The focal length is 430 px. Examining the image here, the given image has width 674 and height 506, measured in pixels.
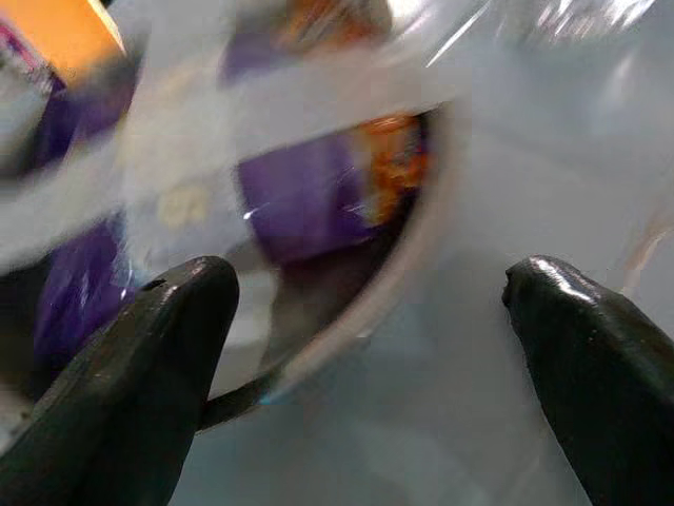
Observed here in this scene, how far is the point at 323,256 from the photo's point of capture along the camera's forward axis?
108 millimetres

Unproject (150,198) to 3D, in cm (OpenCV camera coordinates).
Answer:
(-5.1, -1.4, 11.6)

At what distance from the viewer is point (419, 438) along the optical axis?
3.93 inches

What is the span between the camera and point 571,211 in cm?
11.3

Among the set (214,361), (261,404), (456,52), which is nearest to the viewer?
(261,404)

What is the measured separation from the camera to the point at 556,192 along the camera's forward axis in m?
0.131

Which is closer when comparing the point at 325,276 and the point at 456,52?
the point at 325,276

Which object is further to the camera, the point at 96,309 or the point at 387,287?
the point at 96,309

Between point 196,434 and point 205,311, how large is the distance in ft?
0.080

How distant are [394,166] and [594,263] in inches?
2.10

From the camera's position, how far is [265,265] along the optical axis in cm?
10.9

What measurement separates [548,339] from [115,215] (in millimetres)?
110

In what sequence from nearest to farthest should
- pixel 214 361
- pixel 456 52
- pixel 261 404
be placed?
pixel 261 404, pixel 214 361, pixel 456 52

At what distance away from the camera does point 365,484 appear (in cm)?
9.5

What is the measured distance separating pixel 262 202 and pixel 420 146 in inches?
1.77

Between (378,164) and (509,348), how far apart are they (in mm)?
56

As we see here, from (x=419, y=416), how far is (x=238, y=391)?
0.050m

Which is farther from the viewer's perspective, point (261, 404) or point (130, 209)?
point (130, 209)

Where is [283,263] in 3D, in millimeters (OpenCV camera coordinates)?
(-13, 4, 109)

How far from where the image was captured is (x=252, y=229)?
110mm

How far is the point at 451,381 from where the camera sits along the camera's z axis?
0.098 m

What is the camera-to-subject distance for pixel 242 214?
0.115 meters

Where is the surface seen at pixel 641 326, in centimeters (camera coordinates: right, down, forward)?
(5.1, 1.3, 7.1)
